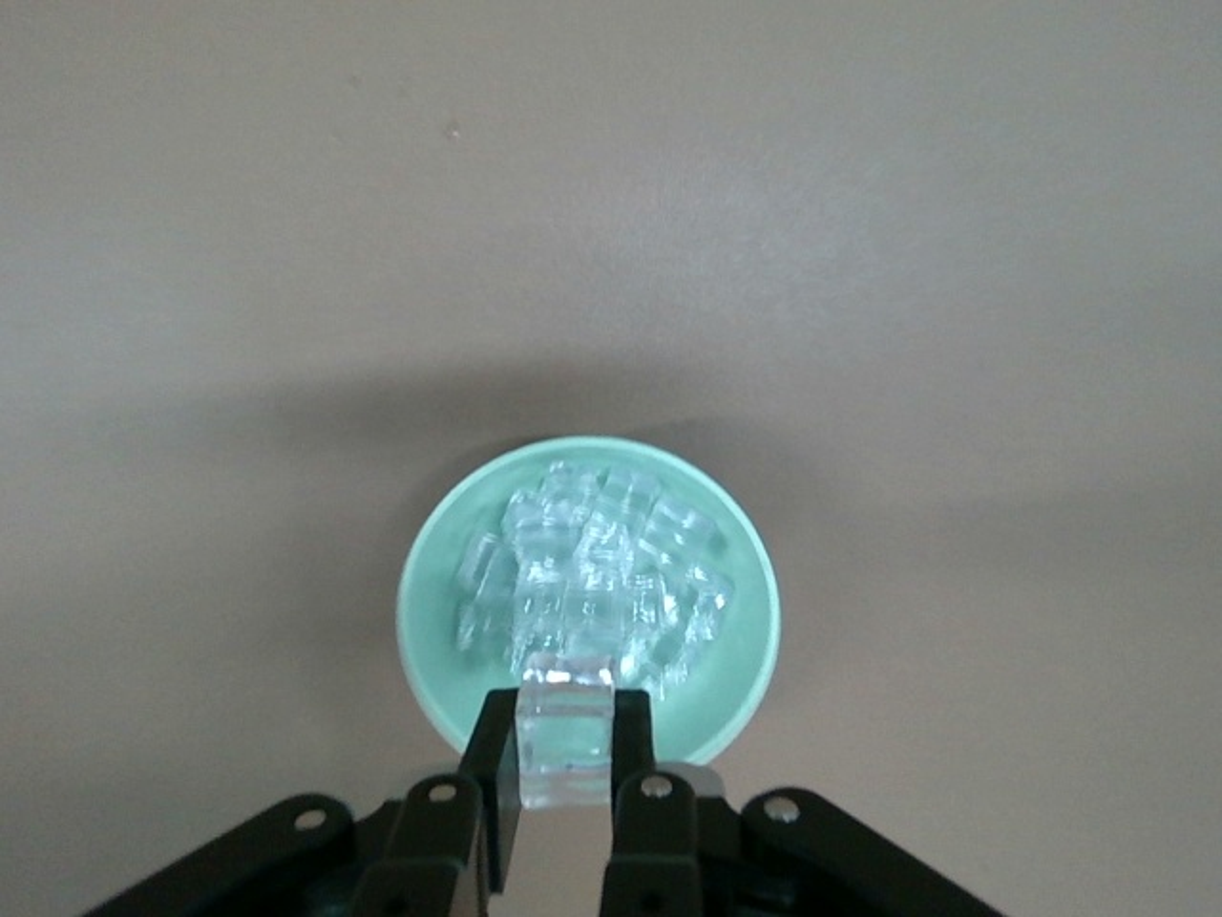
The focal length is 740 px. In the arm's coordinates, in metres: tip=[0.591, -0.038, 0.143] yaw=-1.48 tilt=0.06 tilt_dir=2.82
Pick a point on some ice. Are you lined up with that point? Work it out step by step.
Ice: at (596, 556)
Where the gripper would land: (566, 730)
Offset right in the picture ≈ 0.002 m
Offset up in the picture ≈ 0.001 m
Picture right, in the arm's axes = (cos(yaw), sin(yaw)) = (cos(-1.48), sin(-1.48)) = (0.091, -0.996)
Picture up, in the arm's axes = (-sin(yaw), cos(yaw)) = (0.996, 0.091)
Move = offset right × picture right + offset up × picture up = 0.002 × (0.091, -0.996) + 0.001 × (0.996, 0.091) = (0.001, -0.002) m
Goal = tip + move = (0.591, -0.038) + (0.001, -0.002) = (0.592, -0.040) m
Distance to move = √(0.001² + (-0.002)²) = 0.002 m
Lined up (within 0.02 m)? 0.002 < 0.02, so yes
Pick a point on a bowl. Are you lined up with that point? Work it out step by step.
Bowl: at (741, 650)
Where the gripper would land: (566, 730)
Offset right in the picture ≈ 0.056 m
Offset up in the picture ≈ -0.030 m, ignoring height (the point only appears above the landing spot because of the viewpoint)
Picture right, in the arm's axes = (cos(yaw), sin(yaw)) = (cos(-1.48), sin(-1.48)) = (0.091, -0.996)
Picture up, in the arm's axes = (-sin(yaw), cos(yaw)) = (0.996, 0.091)
Move = offset right × picture right + offset up × picture up = 0.056 × (0.091, -0.996) + (-0.030) × (0.996, 0.091) = (-0.025, -0.059) m
Goal = tip + move = (0.591, -0.038) + (-0.025, -0.059) = (0.566, -0.097) m
Distance to move = √((-0.025)² + (-0.059)²) = 0.064 m
Lined up (within 0.02 m)? 0.064 ≥ 0.02, so no
